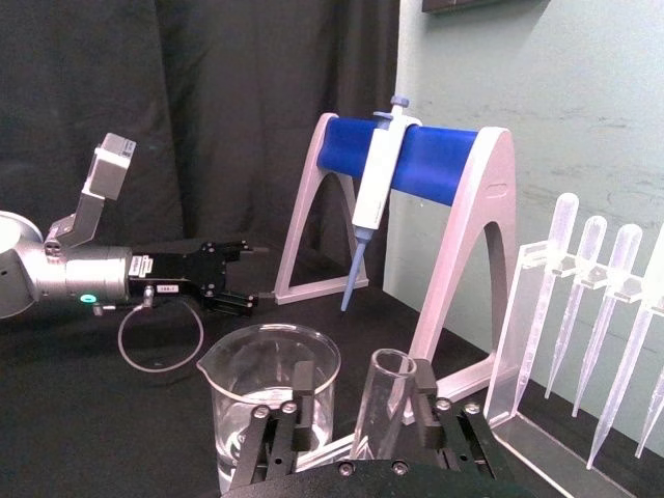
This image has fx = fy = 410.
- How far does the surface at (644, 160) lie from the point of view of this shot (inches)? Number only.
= 22.9
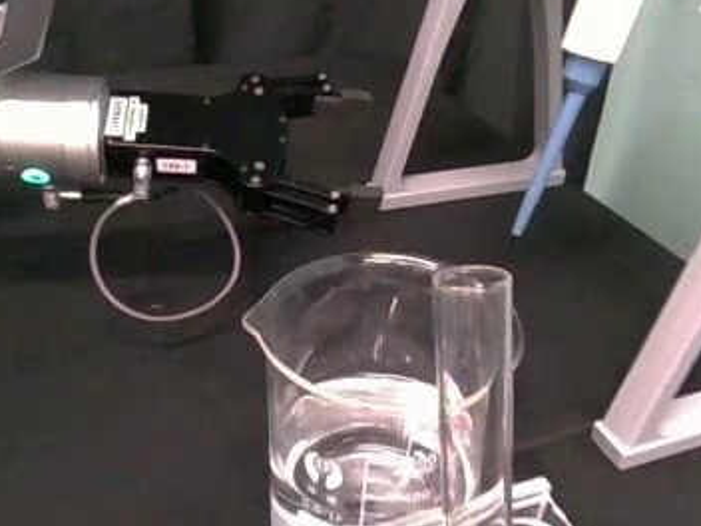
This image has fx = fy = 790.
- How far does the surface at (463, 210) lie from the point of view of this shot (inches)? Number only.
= 24.0
